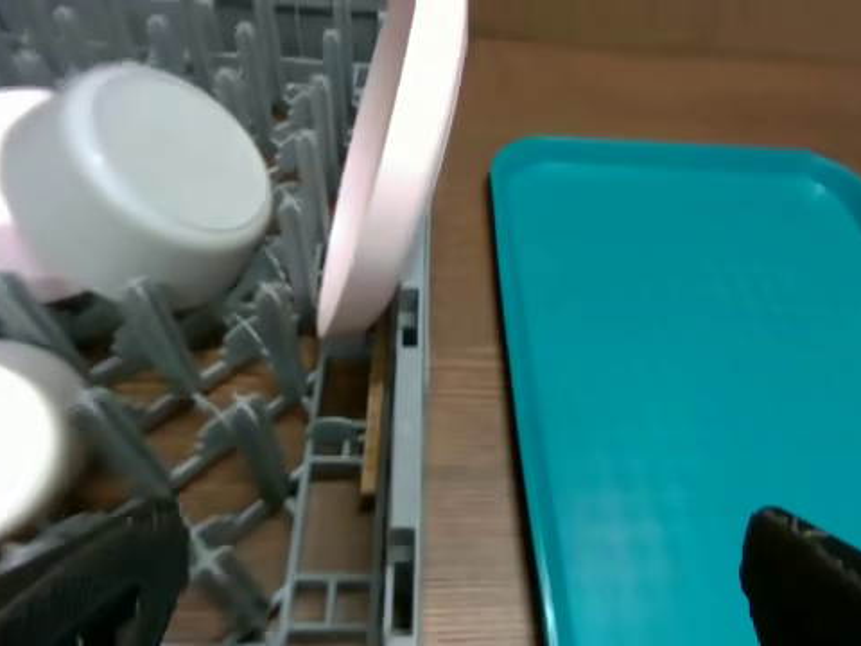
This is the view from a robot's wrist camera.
Prompt: Relative to the TCP, is the rack at pixel (341, 537) off to the right?
Response: No.

Prompt: Please estimate how far the rack at pixel (341, 537) lies ahead of the gripper tips along its pointing axis. I need it in inches. Digits only.
Response: 4.8

Prompt: Find how much the rack at pixel (341, 537) is above or below the end effector axis, per the wrist camera. I need it in inches.
Response: down by 5.0

